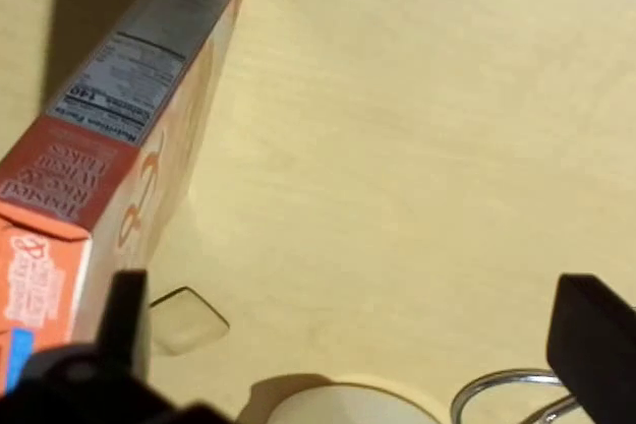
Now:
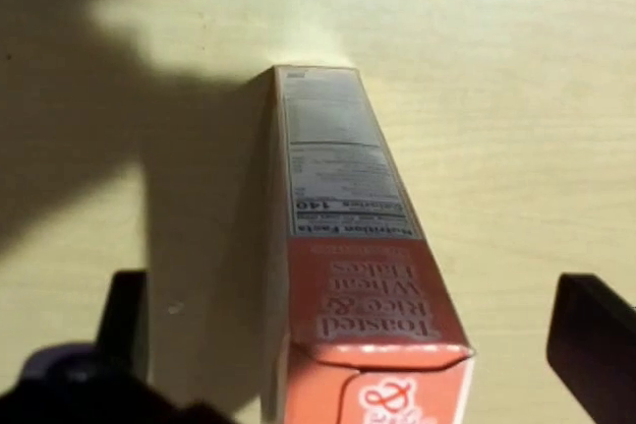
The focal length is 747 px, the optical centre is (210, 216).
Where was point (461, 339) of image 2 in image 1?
[89, 226]
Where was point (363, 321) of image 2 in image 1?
[34, 193]
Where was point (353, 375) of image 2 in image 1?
[7, 226]
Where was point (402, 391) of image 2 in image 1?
[39, 247]
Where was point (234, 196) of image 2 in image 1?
hidden
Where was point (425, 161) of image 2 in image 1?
[288, 72]
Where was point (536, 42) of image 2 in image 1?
[403, 1]
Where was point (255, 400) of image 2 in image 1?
hidden
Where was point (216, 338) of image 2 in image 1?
hidden
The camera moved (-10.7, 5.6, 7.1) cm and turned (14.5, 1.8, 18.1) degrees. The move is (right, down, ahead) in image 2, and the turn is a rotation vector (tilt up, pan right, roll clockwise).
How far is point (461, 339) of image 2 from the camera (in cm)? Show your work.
Match in image 1: (89, 226)
Lens distortion: small
With the camera's turn undone = (89, 226) rotated by (-14.5, -1.8, -18.1) degrees = (100, 461)
Shift in x = 100 - 461 = -361 px
Pixels from centre = 100 - 210 = -110 px
Depth = (focal length * move right - pixels from centre * move ahead) / shift = (747 * (-10.7) - (-110) * 7.1) / (-361) = (-7992.9 - (-781)) / (-361) = -7211.9 / (-361) = 20.0 cm
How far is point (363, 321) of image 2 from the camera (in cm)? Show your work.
Match in image 1: (34, 193)
Lens distortion: small
With the camera's turn undone = (34, 193) rotated by (-14.5, -1.8, -18.1) degrees = (35, 445)
Shift in x = 35 - 363 = -328 px
Pixels from centre = 35 - 210 = -175 px
Depth = (focal length * move right - pixels from centre * move ahead) / shift = (747 * (-10.7) - (-175) * 7.1) / (-328) = (-7992.9 - (-1242.5)) / (-328) = -6750.4 / (-328) = 20.6 cm
